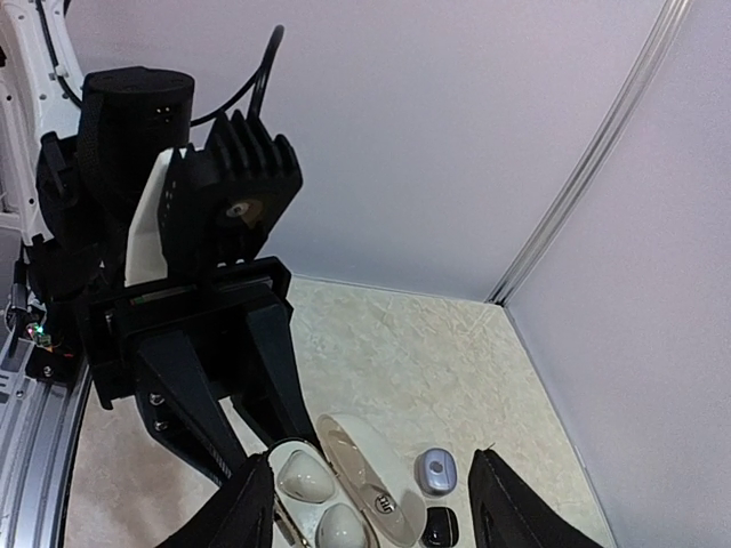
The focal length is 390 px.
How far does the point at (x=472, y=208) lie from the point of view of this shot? 67.3 cm
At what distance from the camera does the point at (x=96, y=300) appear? 12.8 cm
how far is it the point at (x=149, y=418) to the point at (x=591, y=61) 71.9 cm
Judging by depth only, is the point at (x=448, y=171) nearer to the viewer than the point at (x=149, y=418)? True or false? False
